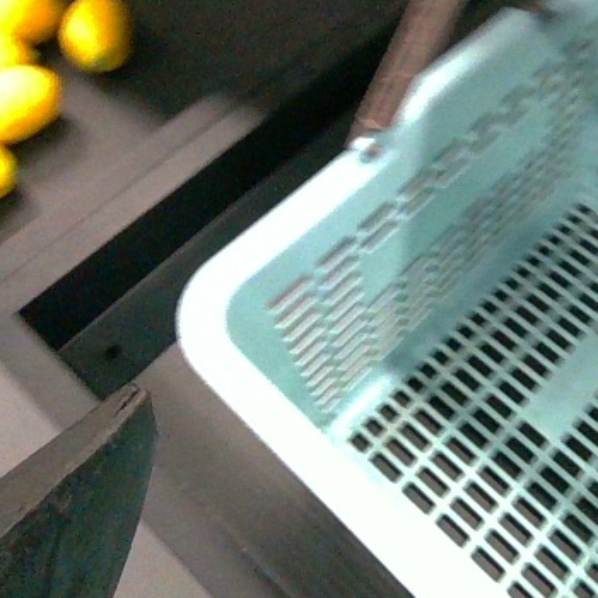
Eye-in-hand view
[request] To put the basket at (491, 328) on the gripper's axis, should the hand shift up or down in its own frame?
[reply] Down.
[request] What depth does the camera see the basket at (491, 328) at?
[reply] 45.8 centimetres.
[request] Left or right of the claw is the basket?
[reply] Right.
